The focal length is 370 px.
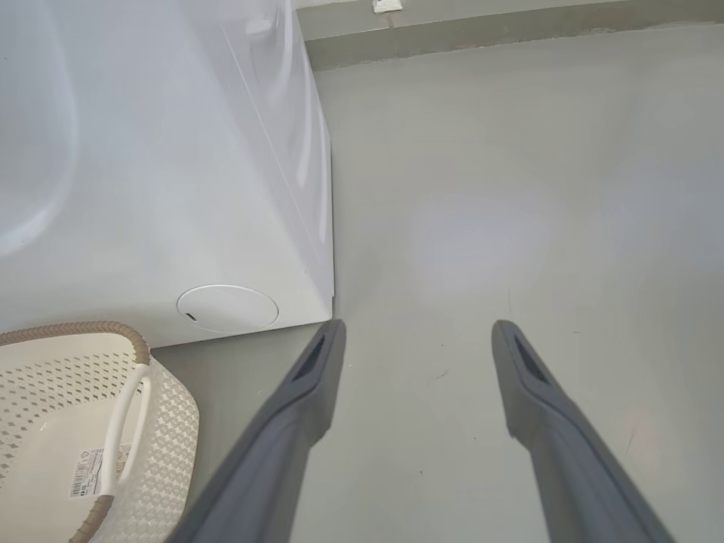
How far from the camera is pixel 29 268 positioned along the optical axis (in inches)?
14.88

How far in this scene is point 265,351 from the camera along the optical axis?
511mm

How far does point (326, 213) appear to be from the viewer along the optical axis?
55.6cm

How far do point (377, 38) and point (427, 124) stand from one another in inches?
11.59

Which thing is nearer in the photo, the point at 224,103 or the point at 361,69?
the point at 224,103

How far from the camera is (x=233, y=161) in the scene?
0.294 meters

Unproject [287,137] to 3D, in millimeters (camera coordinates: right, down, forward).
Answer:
(-76, -141, 400)

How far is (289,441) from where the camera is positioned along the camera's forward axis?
0.216 ft

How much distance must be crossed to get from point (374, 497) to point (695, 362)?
40.1 cm

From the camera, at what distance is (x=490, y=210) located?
1.889 feet

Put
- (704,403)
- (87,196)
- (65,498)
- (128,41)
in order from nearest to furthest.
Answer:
(128,41), (87,196), (704,403), (65,498)

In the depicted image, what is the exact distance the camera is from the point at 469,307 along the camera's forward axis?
1.592ft

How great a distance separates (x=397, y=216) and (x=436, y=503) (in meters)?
0.403

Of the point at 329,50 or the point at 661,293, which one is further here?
the point at 329,50

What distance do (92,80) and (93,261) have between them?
0.637 feet

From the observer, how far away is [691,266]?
45.3 centimetres

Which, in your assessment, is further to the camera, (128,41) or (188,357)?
(188,357)

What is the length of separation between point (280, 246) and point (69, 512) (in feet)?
1.282

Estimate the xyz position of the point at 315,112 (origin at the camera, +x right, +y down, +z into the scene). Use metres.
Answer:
(-0.071, -0.251, 0.596)

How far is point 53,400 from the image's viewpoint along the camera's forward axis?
0.499 metres

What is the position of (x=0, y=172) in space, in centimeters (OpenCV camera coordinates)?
(-28.5, -7.8, 31.2)

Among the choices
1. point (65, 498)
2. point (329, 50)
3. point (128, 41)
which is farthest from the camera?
point (329, 50)

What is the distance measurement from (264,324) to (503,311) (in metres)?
0.315
